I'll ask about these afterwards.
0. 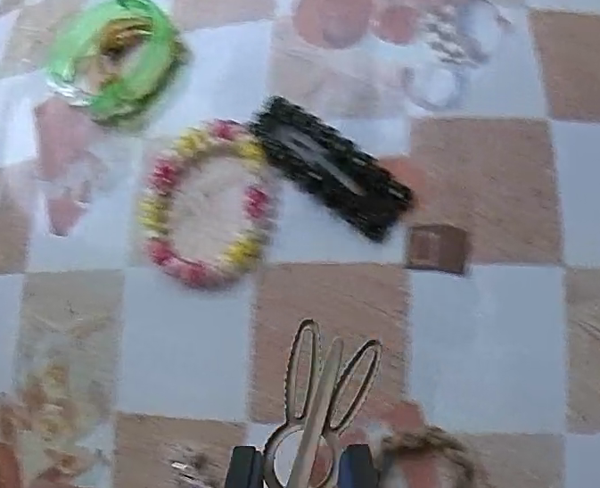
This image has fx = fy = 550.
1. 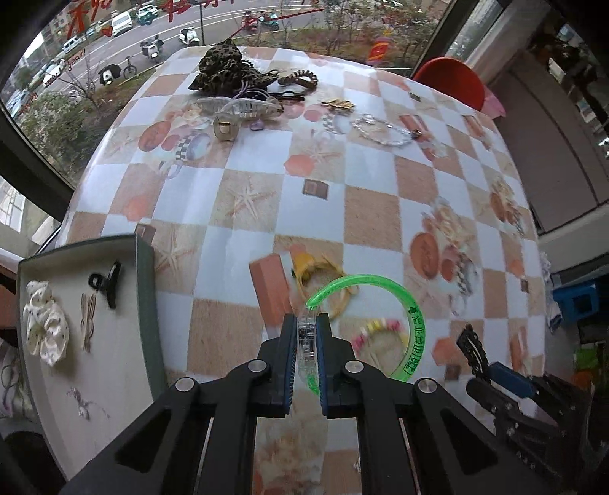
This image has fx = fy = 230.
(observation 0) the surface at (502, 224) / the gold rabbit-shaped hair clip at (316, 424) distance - 133 mm
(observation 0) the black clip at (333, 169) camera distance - 233 mm
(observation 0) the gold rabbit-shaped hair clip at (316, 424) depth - 124 mm
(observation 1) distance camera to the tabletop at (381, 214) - 237 mm
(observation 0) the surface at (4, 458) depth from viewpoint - 238 mm
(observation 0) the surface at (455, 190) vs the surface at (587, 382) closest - The surface at (587, 382)
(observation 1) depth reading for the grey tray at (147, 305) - 155 mm
